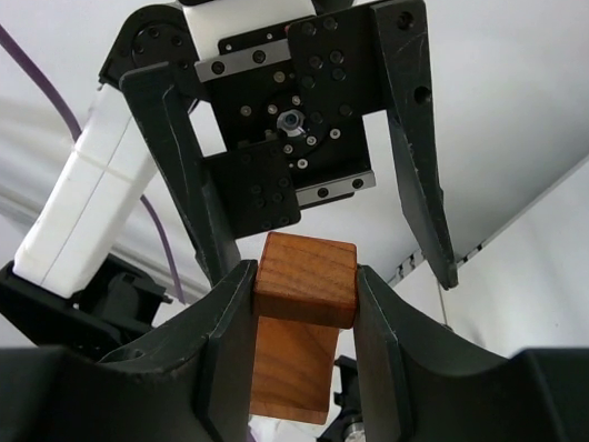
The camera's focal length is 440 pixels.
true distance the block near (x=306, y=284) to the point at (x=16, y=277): 32 cm.
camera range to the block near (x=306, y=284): 13 cm.
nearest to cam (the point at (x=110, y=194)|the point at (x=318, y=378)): The point at (x=318, y=378).
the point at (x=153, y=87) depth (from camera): 19 cm.
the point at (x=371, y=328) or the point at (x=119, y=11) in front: The point at (x=371, y=328).
